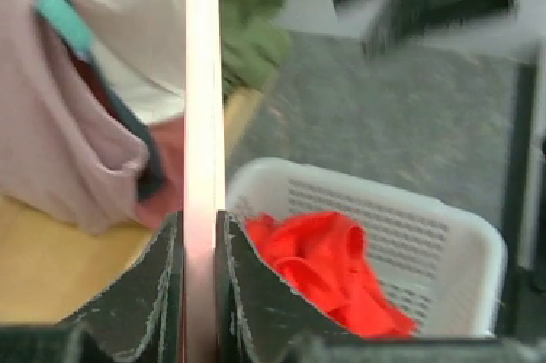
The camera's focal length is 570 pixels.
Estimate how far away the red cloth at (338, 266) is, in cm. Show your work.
Actual size: about 16.6 cm
Endpoints: (286, 221), (413, 331)
Size in pixels = sqrt((413 - 286)^2 + (331 - 221)^2) = 168 px
Distance from the camera = focal length * actual size / size in pixels = 570 * 16.6 / 168 = 56.3 cm
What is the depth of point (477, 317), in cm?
47.1
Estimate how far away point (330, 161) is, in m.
0.733
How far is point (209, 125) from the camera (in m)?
0.136
